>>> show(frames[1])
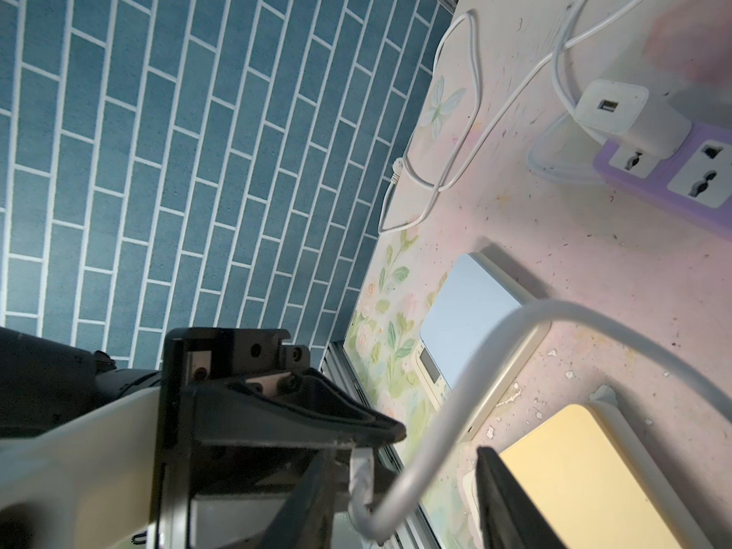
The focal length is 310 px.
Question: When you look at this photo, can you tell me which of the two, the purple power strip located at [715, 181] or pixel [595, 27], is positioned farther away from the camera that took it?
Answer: Pixel [595, 27] is the farther one.

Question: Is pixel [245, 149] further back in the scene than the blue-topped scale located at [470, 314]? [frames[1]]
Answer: yes

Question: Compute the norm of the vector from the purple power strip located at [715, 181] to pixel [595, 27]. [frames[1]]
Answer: Estimated: 21.6 cm.

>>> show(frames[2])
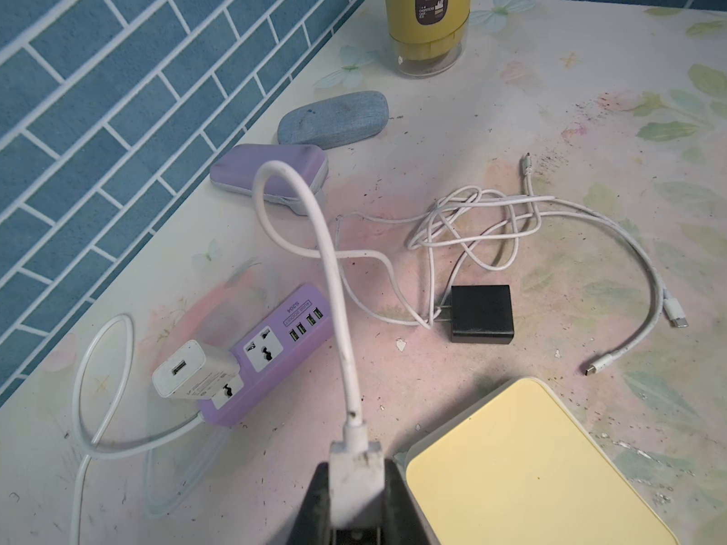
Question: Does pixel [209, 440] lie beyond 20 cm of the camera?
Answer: yes

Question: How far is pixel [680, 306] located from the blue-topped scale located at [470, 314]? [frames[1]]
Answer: 17.4 cm

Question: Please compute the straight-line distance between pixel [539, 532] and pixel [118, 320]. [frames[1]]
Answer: It comes to 71.1 cm.

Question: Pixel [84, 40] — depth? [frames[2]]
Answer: It's roughly 32.5 cm from the lens.

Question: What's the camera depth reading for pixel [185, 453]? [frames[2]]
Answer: Close to 29.4 cm.

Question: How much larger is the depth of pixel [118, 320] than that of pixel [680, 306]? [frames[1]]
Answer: Roughly 39.3 cm.

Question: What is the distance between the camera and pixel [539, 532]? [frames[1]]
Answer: Around 5.8 cm.

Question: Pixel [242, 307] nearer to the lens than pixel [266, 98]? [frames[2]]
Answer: yes

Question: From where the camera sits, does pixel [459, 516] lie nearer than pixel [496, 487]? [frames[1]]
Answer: no

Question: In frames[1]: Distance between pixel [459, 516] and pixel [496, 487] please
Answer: ~34.1 cm

